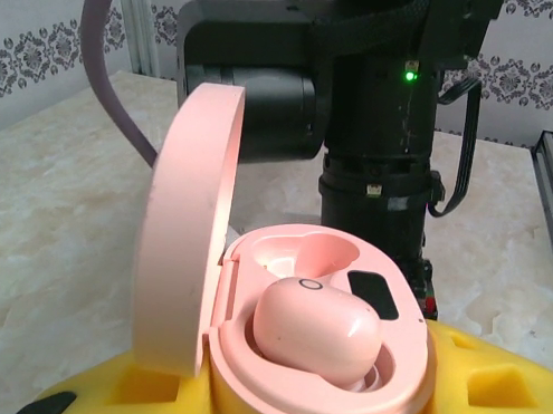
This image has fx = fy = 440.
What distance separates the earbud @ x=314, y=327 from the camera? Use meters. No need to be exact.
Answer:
0.07 meters
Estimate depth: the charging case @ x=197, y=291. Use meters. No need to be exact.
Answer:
0.06 meters
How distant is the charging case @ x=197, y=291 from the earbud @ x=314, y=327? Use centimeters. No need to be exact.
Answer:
2 centimeters
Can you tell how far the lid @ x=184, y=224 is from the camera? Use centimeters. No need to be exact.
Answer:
6 centimeters
